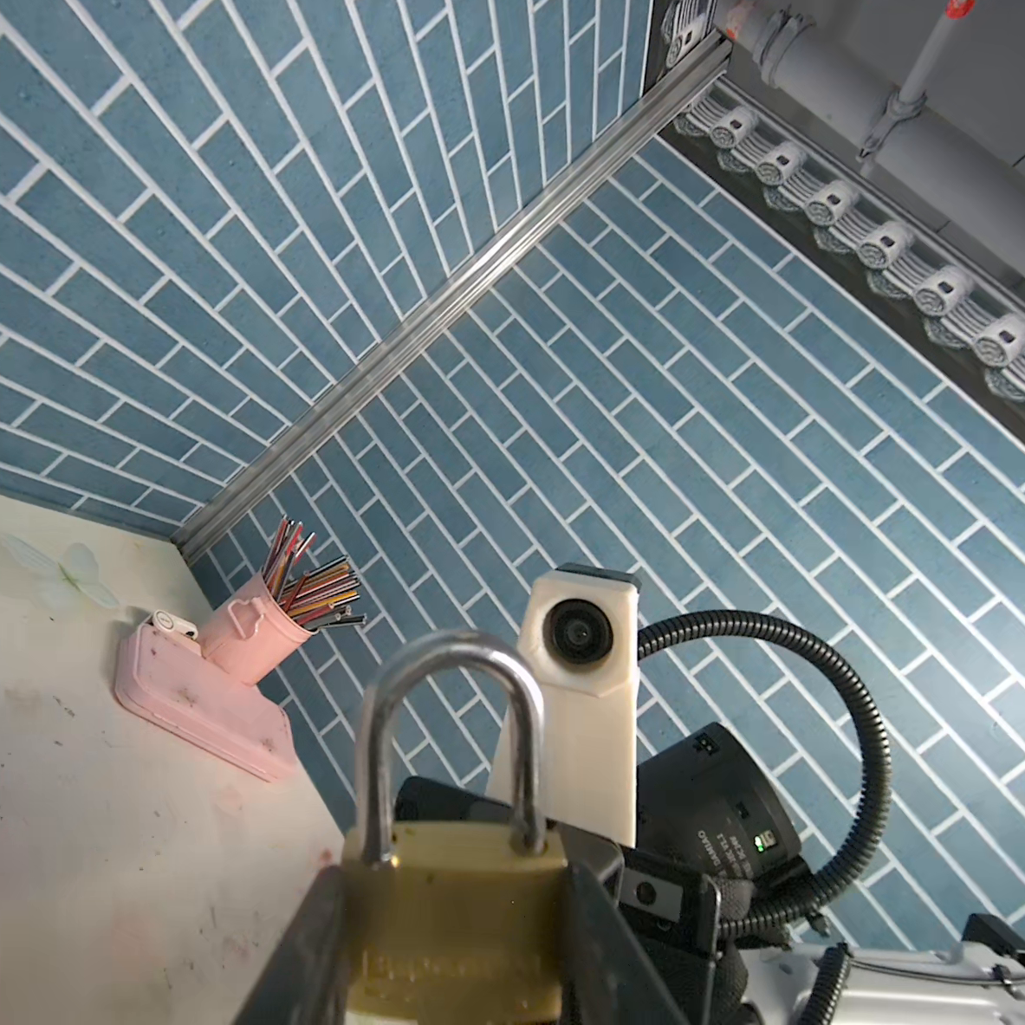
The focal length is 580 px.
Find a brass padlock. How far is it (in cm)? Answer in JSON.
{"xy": [457, 889], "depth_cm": 8.7}
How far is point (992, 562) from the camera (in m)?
0.620
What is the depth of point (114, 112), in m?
0.416
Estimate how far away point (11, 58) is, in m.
0.363
